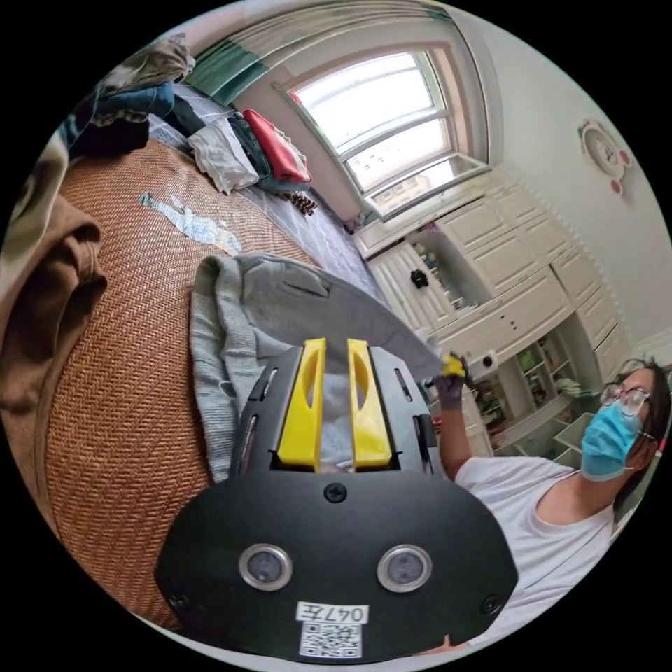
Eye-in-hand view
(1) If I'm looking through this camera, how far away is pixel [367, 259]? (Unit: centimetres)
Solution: 245.7 centimetres
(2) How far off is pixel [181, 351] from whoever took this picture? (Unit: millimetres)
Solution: 164 millimetres
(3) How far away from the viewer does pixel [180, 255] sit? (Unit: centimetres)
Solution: 20.7 centimetres
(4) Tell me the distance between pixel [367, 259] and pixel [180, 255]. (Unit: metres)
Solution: 2.523 metres
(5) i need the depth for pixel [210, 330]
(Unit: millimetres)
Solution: 195 millimetres
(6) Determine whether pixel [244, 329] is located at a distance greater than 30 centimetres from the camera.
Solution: No
